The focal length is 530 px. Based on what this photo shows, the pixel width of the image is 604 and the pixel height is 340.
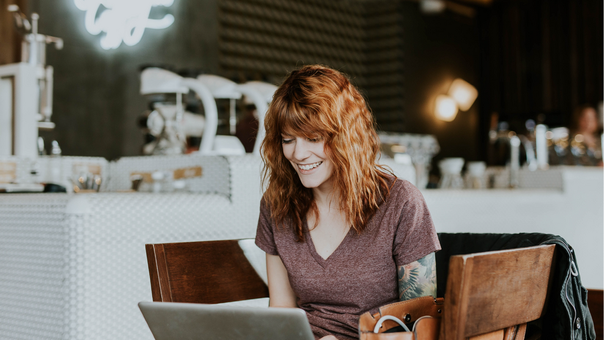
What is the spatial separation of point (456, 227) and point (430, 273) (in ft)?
4.24

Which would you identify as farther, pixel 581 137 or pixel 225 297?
pixel 581 137

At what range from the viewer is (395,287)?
118 cm

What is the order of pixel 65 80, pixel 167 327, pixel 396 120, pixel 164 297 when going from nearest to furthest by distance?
1. pixel 167 327
2. pixel 164 297
3. pixel 65 80
4. pixel 396 120

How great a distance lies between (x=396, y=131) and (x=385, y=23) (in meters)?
1.41

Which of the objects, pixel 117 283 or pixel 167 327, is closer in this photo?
pixel 167 327

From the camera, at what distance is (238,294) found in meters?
1.25

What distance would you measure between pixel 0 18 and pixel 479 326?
356cm

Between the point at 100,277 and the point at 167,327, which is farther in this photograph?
the point at 100,277

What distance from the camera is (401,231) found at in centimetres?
113

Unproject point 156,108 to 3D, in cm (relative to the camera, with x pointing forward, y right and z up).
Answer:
(208, -57, 24)

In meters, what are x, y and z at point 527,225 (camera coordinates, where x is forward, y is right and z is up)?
(2.66, 1.14, -0.28)

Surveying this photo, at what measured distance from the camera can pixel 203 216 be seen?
145cm

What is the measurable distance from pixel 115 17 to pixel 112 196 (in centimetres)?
307

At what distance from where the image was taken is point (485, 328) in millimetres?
795

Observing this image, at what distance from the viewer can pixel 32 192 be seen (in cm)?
165

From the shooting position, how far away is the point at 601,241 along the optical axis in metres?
2.97

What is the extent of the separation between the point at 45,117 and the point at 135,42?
1.91 m

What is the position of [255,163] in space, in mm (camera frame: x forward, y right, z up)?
(1587, -139, 20)

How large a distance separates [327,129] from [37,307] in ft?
2.56

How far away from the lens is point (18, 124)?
2.22 metres

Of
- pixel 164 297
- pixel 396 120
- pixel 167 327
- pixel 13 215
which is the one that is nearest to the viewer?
pixel 167 327

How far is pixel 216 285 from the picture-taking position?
3.94ft
